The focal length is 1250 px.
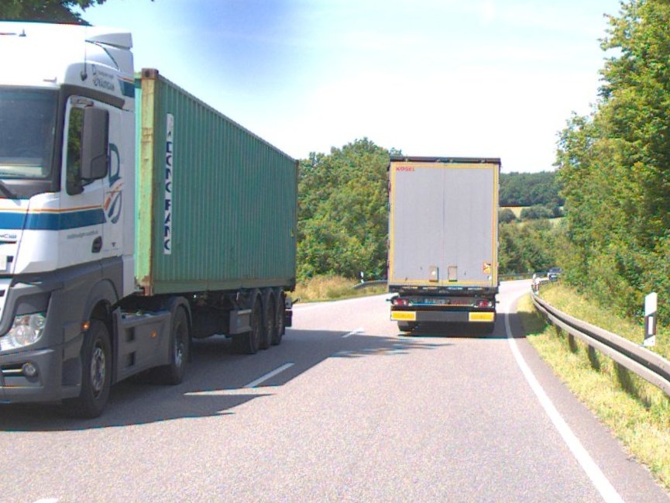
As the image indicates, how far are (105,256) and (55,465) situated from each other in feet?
12.1

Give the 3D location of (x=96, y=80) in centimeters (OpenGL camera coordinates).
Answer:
(-248, 171, -1344)

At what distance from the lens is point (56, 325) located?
42.3 feet

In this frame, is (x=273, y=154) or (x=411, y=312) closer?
(x=273, y=154)

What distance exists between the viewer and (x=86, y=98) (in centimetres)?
1328

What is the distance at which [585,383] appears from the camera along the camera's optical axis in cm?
1628

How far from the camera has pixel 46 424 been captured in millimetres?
12567

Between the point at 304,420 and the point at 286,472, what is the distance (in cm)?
320

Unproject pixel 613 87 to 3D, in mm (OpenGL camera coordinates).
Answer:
(7890, 4463, -35076)

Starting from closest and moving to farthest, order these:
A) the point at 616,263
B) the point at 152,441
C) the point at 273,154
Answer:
the point at 152,441 → the point at 273,154 → the point at 616,263

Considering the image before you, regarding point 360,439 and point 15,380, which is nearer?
point 360,439

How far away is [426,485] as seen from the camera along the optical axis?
29.4 feet

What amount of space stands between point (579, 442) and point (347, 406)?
12.1 ft

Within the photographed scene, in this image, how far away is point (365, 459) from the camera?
33.6 ft

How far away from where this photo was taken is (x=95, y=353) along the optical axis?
13.1 metres

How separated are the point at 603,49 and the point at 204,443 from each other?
2717 centimetres

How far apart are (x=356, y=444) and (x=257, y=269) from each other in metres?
11.4

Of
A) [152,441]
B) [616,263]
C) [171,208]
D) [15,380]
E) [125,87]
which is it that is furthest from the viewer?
[616,263]

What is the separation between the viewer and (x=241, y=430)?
12.1m

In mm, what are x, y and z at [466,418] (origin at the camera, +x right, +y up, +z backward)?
(1373, -1663, -12973)

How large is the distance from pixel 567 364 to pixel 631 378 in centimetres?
386

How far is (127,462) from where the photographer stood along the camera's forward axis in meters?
10.1

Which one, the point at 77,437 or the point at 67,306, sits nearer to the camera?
the point at 77,437
